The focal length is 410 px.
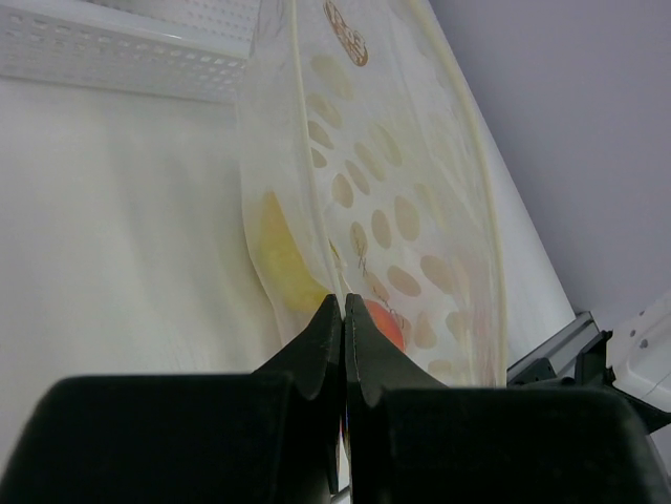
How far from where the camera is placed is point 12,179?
0.819 ft

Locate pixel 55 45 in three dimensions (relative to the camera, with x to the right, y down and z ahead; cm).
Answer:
(-16.7, -12.1, 23.6)

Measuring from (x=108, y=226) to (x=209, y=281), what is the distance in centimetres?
7.7

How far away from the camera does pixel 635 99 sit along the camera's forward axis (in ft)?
1.93

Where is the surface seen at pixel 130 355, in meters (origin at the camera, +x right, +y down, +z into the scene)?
(-0.132, 0.064, 0.254)

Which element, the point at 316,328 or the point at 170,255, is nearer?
the point at 316,328

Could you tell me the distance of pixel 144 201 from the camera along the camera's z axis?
0.970 ft

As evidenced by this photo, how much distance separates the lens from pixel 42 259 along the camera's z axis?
244 millimetres

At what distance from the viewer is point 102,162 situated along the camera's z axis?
287mm

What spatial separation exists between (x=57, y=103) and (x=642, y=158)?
0.71 meters

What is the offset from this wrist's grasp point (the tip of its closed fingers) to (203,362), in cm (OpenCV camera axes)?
(-9.5, 5.6, 13.1)

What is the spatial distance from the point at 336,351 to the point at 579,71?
72.4 centimetres

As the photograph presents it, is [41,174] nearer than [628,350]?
Yes

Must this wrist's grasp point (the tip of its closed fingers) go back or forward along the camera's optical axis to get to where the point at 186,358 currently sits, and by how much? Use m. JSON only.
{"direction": "forward", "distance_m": 0.125}

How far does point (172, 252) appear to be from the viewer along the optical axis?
0.29 metres

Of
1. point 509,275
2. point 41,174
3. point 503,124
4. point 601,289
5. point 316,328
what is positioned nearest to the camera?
point 316,328

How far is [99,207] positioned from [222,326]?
0.12m

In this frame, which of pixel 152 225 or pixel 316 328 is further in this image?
pixel 152 225

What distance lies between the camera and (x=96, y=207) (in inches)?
10.78

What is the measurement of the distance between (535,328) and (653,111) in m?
0.35

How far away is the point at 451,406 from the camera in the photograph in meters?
0.03

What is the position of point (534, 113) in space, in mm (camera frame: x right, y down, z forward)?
(328, -236, 690)

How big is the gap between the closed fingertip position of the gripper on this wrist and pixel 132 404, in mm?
118

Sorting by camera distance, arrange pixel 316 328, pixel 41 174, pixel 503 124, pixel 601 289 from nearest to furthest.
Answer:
pixel 316 328 → pixel 41 174 → pixel 601 289 → pixel 503 124

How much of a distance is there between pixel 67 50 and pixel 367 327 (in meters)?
0.26

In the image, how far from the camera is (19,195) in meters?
0.25

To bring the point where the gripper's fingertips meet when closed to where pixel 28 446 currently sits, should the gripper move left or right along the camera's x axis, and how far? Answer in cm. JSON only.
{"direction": "left", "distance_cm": 2.5}
